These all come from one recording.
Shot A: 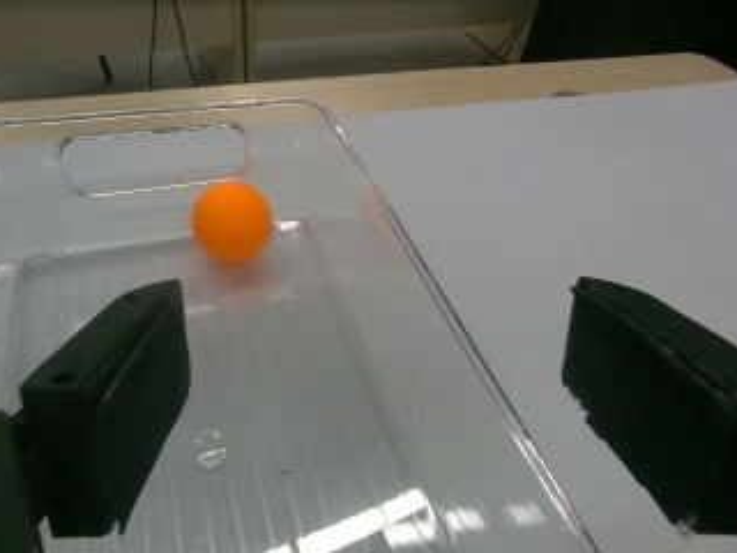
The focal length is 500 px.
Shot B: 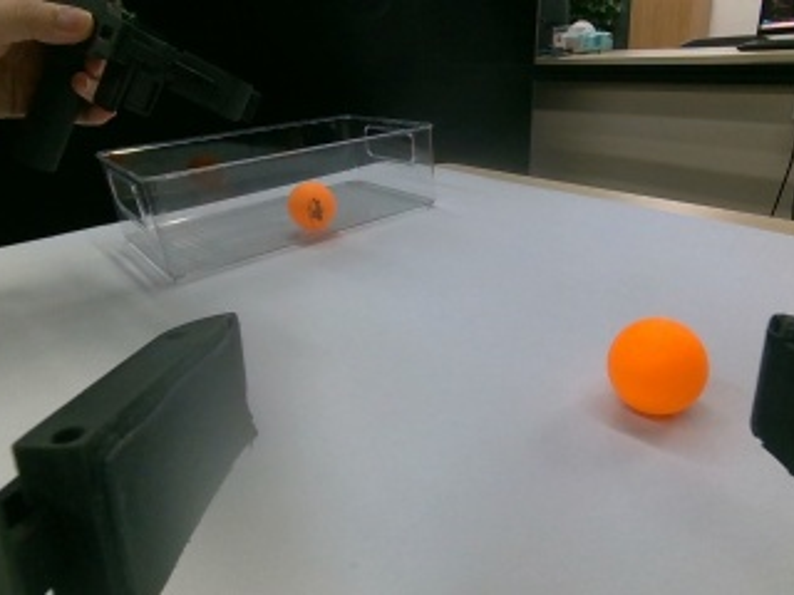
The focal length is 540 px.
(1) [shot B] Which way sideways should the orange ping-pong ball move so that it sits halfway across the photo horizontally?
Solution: Left
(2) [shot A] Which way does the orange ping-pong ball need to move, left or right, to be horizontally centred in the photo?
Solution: Right
